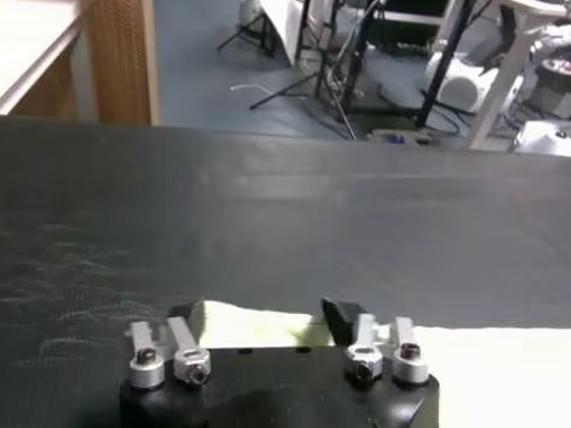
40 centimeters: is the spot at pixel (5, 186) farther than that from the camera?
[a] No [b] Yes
a
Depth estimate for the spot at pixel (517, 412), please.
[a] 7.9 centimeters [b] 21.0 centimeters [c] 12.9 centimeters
b
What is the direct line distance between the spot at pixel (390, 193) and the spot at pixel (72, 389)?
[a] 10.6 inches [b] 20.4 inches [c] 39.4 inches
a
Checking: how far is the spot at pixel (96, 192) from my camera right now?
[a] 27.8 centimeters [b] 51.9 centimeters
a
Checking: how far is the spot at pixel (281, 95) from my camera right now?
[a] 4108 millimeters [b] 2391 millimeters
b
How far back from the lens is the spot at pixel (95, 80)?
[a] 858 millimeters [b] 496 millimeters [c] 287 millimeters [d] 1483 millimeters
a
